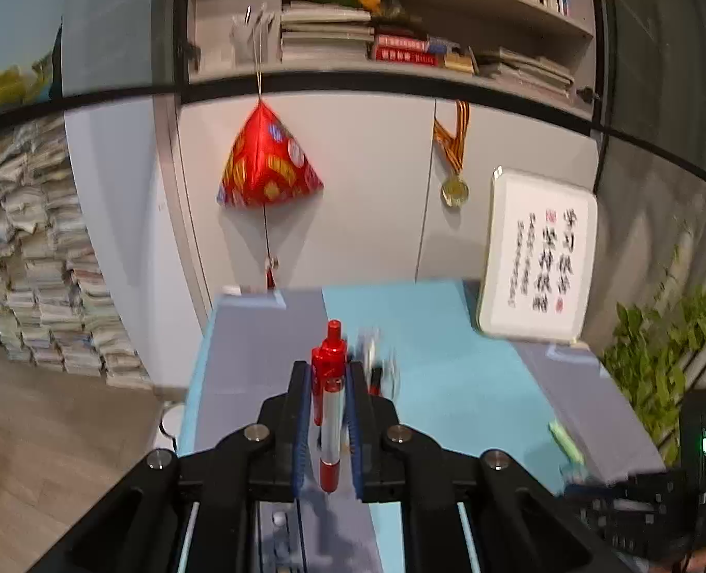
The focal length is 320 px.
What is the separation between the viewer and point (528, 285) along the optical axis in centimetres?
41.7

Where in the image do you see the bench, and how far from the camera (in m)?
[257,337], 0.417 m

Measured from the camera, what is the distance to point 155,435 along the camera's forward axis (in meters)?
0.75

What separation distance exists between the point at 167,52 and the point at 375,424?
0.69 metres

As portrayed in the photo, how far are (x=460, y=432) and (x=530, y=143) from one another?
66.9 centimetres

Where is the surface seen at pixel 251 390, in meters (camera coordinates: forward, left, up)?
(0.341, 0.116, -0.121)

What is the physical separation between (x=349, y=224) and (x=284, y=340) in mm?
354

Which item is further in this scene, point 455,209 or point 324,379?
point 455,209

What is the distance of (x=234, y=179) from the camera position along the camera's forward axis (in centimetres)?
48.5

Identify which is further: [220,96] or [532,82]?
[532,82]

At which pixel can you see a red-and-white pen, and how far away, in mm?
(330, 410), 123 mm

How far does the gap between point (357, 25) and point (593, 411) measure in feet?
2.63

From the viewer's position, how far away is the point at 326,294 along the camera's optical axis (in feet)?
1.67

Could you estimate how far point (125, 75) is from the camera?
300mm

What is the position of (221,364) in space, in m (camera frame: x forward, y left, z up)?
(0.369, 0.165, -0.099)

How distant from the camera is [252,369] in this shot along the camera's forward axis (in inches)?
14.47

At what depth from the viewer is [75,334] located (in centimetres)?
77.2

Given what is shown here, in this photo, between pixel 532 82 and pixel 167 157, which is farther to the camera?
pixel 532 82

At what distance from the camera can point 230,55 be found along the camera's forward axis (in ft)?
1.66
